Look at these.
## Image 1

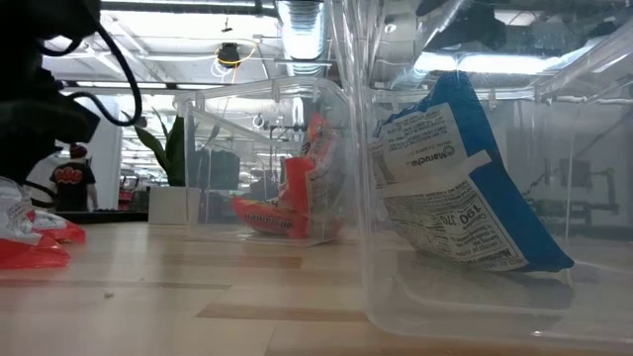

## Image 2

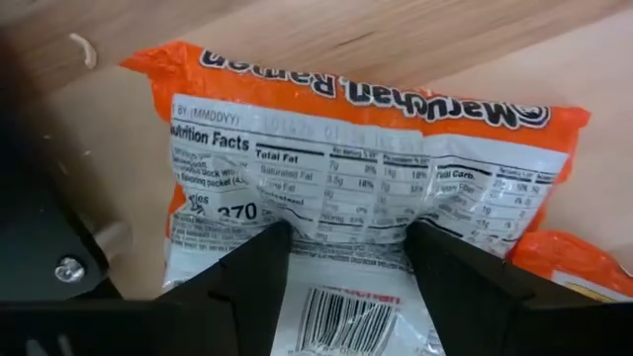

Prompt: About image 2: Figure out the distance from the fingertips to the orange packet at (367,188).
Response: 2.5 cm

